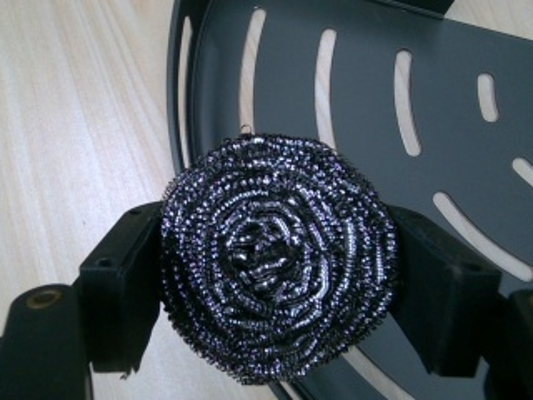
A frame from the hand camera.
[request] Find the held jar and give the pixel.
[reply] This photo doesn't show any held jar.
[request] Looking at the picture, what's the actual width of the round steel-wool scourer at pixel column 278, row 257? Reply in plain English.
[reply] 4.9 centimeters
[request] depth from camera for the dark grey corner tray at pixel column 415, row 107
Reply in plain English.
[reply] Depth: 18.3 centimeters.
